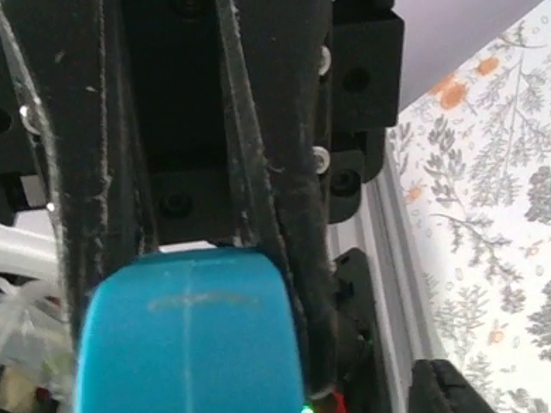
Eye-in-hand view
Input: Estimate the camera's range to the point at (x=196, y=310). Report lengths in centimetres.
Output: The depth is 6.4 centimetres.
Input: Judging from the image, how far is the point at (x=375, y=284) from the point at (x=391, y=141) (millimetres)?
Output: roughly 164 millimetres
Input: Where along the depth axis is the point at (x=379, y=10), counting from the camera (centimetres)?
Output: Maybe 14.3 centimetres.
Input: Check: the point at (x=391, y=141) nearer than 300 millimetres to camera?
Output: No.
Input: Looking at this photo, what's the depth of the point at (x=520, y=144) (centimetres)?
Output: Close to 48.3 centimetres.
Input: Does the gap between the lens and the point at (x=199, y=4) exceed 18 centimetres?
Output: No.
